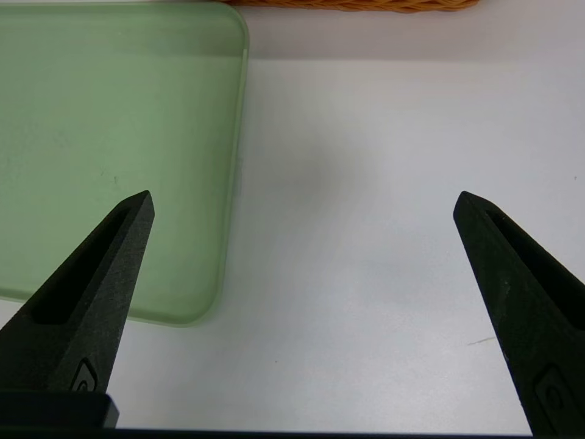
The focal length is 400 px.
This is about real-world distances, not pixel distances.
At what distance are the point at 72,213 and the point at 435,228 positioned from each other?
30.2 cm

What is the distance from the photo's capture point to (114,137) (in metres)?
0.338

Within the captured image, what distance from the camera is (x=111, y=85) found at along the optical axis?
1.122 feet

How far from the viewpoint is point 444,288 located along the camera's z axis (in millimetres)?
298

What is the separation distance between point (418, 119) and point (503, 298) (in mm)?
242

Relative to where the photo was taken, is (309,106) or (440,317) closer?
(440,317)

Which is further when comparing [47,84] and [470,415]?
[47,84]

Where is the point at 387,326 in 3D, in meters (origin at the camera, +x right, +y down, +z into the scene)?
(0.071, 0.080, 0.301)

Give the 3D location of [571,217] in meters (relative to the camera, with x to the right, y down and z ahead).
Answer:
(0.199, -0.001, 0.293)

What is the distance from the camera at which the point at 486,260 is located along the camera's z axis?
0.102 meters

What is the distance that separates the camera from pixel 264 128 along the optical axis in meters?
0.324

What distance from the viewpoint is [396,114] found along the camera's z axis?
1.029ft

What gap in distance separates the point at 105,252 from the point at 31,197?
319 mm

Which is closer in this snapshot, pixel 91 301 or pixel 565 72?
pixel 91 301

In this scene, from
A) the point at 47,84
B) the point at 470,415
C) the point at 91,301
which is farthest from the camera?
the point at 47,84

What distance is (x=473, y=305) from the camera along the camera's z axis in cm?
29.5

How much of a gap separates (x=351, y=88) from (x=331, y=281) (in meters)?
0.154

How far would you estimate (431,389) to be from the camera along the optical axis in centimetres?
29.3

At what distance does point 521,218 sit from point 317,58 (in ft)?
0.650

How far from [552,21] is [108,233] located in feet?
1.160

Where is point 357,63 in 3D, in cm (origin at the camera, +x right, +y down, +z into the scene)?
(5.1, -12.5, 32.0)

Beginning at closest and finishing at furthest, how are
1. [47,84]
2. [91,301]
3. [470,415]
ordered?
[91,301], [470,415], [47,84]

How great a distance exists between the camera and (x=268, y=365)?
30.8 centimetres
